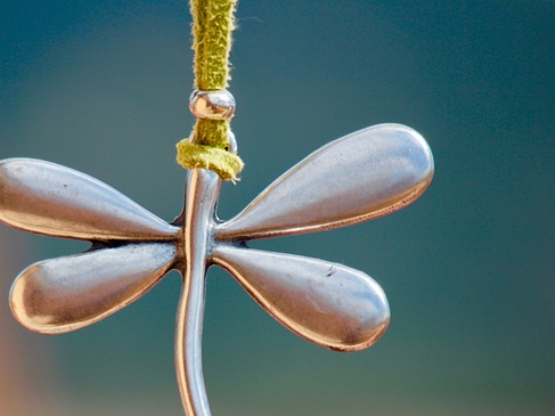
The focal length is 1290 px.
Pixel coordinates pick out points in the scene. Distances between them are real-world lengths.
- Euclidean distance the spot at pixel (215, 86) to the spot at pixel (112, 261): 2.0 cm
- depth of the dragonfly tail: 12.4 cm
- distance from camera to the dragonfly pendant seen at (205, 244): 12.5 cm
- depth at the dragonfly upper wing seen at (341, 186): 12.5 cm
- depth reading for the spot at pixel (215, 86): 12.4 cm
- depth at the spot at pixel (196, 200): 12.5 cm
- sensor-to-spot at pixel (219, 173) distance: 12.6 cm
- the dragonfly tail seen at (194, 332) → the dragonfly upper wing seen at (341, 186) length: 2.0 cm
